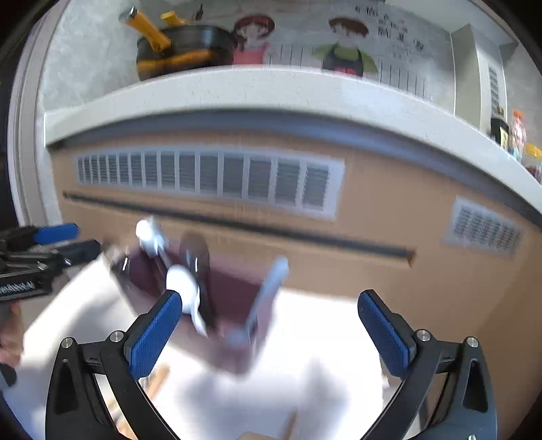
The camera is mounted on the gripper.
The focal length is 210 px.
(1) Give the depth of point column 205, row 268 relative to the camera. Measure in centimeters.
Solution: Its depth is about 21.6 cm.
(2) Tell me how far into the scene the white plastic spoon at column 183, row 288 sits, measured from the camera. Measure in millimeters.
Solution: 186 mm.
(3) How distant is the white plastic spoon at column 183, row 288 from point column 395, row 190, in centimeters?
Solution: The distance is about 28.0 cm.
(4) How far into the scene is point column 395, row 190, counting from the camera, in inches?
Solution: Looks like 9.4 in.
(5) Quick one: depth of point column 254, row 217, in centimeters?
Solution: About 29.7 cm.
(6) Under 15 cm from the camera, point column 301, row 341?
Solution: No
